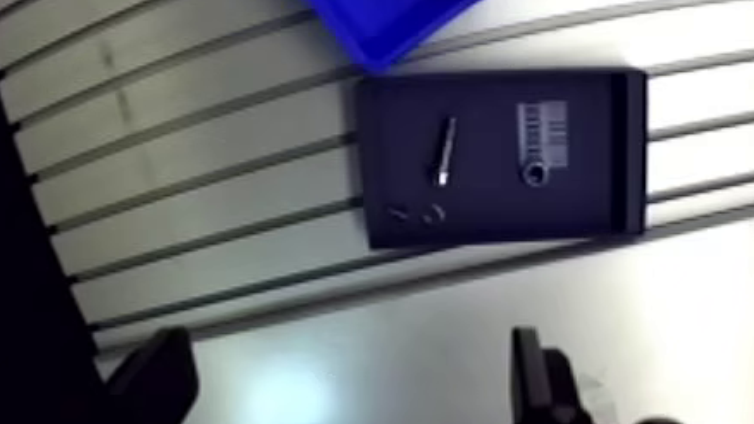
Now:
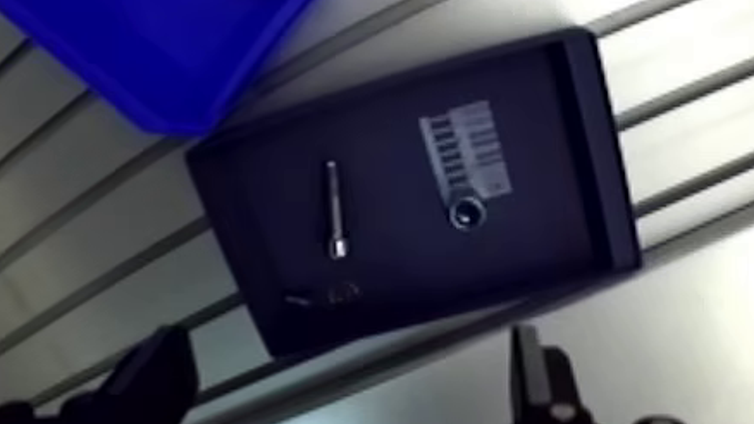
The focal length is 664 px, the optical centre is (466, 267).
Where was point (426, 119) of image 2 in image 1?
[522, 105]
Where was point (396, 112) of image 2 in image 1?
[503, 95]
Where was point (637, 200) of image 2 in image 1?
[650, 191]
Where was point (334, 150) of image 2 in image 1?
[455, 110]
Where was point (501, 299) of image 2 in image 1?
[547, 237]
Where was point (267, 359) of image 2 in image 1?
[353, 256]
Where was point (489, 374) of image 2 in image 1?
[519, 297]
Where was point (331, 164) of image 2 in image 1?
[452, 119]
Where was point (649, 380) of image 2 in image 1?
[624, 331]
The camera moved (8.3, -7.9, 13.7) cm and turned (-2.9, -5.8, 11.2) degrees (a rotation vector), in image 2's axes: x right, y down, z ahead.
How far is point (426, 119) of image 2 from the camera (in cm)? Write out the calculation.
Match in image 1: (522, 105)
Lens distortion: small
With the camera's turn undone = (522, 105) rotated by (2.9, 5.8, -11.2) degrees = (554, 52)
Shift in x = 554 − 426 = 128 px
Pixels from centre = 554 − 466 = 88 px
Depth = (focal length × move right − pixels from centre × move ahead) / shift = (664 × 8.3 − 88 × 13.7) / 128 = (5511.2 − 1205.6) / 128 = 4305.6 / 128 = 33.6 cm
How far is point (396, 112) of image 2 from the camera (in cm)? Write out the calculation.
Match in image 1: (503, 95)
Lens distortion: small
With the camera's turn undone = (503, 95) rotated by (2.9, 5.8, -11.2) degrees = (533, 47)
Shift in x = 533 − 396 = 137 px
Pixels from centre = 533 − 466 = 67 px
Depth = (focal length × move right − pixels from centre × move ahead) / shift = (664 × 8.3 − 67 × 13.7) / 137 = (5511.2 − 917.9) / 137 = 4593.3 / 137 = 33.5 cm
